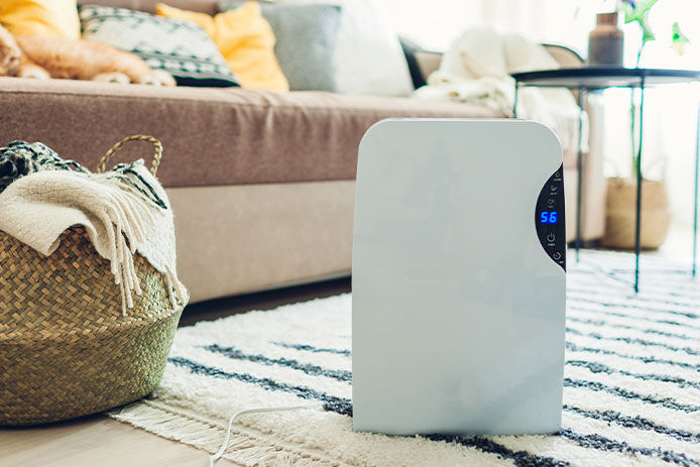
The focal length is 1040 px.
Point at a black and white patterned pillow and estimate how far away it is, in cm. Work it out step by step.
Location: (160, 43)
Edges: (80, 11), (239, 84)
Size in the image = sqrt((239 - 80)**2 + (84 - 11)**2) = 175 px
Physical size ~ 46.3 cm
Depth = focal length * physical size / size in the image = 1040 * 46.3 / 175 = 275.2 cm
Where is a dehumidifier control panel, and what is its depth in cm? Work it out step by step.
Location: (552, 218)
Edges: (552, 173), (554, 261)
Size in the image = sqrt((554 - 552)**2 + (261 - 173)**2) = 88 px
Physical size ~ 13.3 cm
Depth = focal length * physical size / size in the image = 1040 * 13.3 / 88 = 157.2 cm
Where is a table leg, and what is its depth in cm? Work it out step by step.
Location: (638, 195)
Edges: (636, 292), (643, 76)
Size in the image = sqrt((643 - 636)**2 + (292 - 76)**2) = 216 px
Physical size ~ 52.2 cm
Depth = focal length * physical size / size in the image = 1040 * 52.2 / 216 = 251.3 cm
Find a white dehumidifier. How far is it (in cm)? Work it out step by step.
Location: (458, 279)
Edges: (455, 431), (461, 119)
Size in the image = sqrt((461 - 455)**2 + (431 - 119)**2) = 312 px
Physical size ~ 47.6 cm
Depth = focal length * physical size / size in the image = 1040 * 47.6 / 312 = 158.7 cm
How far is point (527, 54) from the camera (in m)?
3.46
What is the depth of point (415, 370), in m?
1.60
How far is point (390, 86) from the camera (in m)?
3.32
